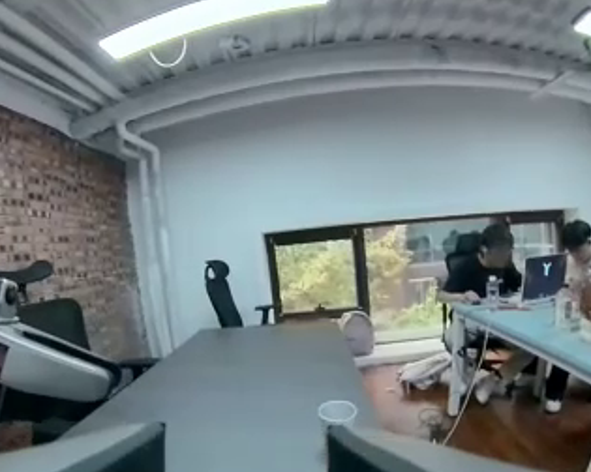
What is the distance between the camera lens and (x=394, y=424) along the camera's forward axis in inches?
61.90

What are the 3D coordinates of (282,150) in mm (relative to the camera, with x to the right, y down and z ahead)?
(-113, -811, 2696)

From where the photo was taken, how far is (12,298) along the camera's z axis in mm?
167

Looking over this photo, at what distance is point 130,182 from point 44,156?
3.623 feet

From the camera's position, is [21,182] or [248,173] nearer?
[21,182]

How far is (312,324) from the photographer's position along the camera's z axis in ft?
4.936

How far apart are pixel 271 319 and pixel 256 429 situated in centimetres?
218.8

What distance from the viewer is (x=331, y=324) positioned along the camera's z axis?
1.480 meters

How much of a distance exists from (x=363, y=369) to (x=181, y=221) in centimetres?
227.3

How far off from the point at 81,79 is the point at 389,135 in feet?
8.661

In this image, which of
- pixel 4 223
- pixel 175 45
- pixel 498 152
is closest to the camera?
pixel 4 223

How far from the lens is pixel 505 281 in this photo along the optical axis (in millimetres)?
1858

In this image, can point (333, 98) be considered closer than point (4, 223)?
No

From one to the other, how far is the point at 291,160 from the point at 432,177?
1.373 m

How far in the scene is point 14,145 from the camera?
1.324 meters

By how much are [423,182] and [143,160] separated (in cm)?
267.9

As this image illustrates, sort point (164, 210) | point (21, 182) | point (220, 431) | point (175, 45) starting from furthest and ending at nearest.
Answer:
point (164, 210)
point (175, 45)
point (21, 182)
point (220, 431)

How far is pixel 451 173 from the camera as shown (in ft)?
9.028

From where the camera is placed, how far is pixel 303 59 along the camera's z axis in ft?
6.666

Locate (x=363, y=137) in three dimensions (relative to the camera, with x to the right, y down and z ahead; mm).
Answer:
(651, -942, 2722)

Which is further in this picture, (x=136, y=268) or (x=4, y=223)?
(x=136, y=268)

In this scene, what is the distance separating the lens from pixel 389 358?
253.6 cm

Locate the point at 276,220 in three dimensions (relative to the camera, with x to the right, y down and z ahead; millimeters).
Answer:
(-174, -152, 2685)
